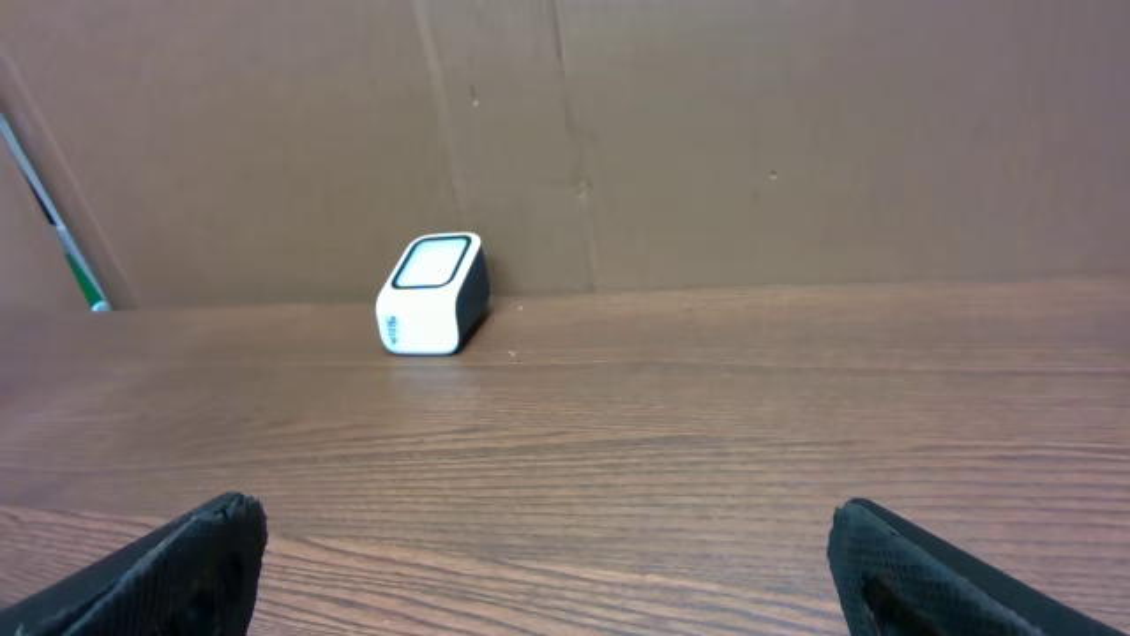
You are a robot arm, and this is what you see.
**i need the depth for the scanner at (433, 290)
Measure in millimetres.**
around 563 millimetres

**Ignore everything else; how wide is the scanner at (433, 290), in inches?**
around 4.6 inches

